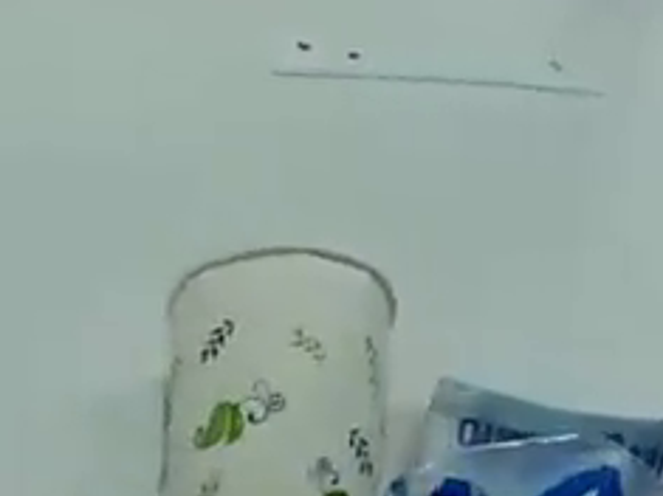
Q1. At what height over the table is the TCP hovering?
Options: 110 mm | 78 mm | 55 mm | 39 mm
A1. 55 mm

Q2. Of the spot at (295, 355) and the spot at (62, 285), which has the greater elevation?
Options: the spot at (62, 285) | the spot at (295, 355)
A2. the spot at (295, 355)

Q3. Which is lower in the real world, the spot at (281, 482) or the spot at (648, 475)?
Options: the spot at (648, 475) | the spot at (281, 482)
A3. the spot at (648, 475)

